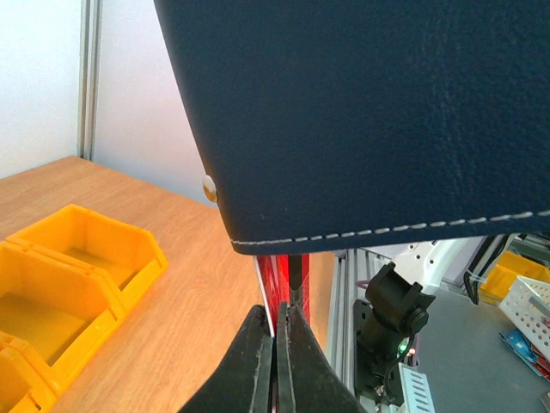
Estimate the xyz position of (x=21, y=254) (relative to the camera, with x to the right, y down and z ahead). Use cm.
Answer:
(-31.6, 6.3, 42.0)

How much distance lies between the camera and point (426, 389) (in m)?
0.502

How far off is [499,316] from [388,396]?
435 millimetres

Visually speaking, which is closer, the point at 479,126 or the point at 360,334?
the point at 479,126

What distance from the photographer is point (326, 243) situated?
0.078 meters

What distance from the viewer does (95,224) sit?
1.747 feet

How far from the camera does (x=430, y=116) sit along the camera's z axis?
6.7cm

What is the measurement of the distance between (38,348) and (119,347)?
0.290ft

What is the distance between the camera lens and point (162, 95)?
78.3 centimetres

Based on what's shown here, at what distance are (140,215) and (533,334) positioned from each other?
80.6 cm

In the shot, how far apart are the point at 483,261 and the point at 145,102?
0.870 m

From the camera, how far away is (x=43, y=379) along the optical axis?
0.323 meters

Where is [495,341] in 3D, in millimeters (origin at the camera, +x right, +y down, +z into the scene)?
(442, 271, 660)

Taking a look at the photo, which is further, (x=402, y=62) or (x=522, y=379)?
(x=522, y=379)

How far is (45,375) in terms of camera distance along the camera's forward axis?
327mm

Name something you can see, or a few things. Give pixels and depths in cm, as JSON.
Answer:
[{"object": "dark navy folding card holder", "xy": [360, 112], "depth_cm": 7.0}]

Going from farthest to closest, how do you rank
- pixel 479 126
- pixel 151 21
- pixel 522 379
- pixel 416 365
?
pixel 151 21 → pixel 522 379 → pixel 416 365 → pixel 479 126

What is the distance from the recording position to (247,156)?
7.7 centimetres
